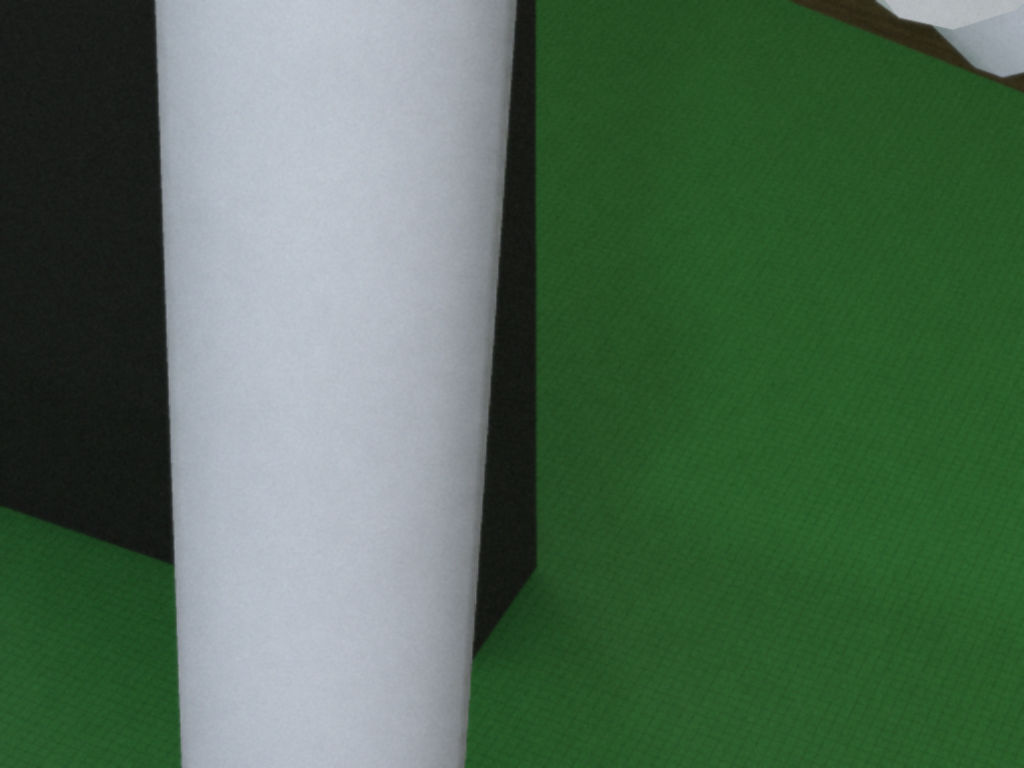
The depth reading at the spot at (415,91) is 0.38 m.
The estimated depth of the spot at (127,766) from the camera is 2.19 m.
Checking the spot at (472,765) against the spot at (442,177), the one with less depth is the spot at (442,177).
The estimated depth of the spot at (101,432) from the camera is 2.33 m.
